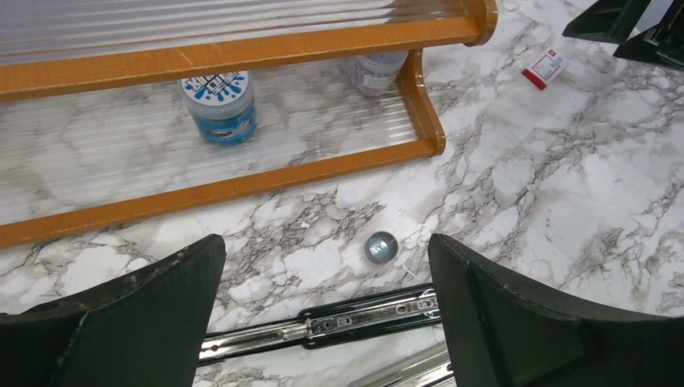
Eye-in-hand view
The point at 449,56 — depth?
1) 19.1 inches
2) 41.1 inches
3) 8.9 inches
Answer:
1)
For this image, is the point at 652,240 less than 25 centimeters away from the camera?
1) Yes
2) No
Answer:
2)
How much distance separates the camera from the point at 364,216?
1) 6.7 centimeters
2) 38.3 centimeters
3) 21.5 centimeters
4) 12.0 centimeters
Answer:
2)
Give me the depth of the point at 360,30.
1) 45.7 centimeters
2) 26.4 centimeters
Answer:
2)
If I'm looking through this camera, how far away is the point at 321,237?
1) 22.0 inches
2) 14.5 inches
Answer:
2)
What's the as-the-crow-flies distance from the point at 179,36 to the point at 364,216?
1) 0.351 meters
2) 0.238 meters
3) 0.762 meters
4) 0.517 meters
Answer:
2)
